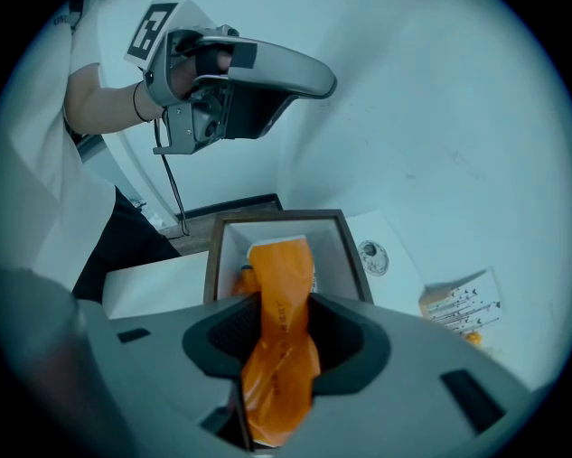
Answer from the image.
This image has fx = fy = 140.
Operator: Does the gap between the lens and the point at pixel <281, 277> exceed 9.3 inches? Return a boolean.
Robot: False
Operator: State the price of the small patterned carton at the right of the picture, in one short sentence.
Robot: The photo doesn't show its price, so I can't tell.
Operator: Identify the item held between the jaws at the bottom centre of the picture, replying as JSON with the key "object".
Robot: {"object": "orange packet"}
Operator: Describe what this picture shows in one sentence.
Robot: A gripper holds a crinkled orange packet over an open box with a dark rim on a white surface, while a person at the upper left holds another gripper device.
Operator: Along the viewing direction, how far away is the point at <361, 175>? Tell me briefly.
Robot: Depth: 11.8 inches.
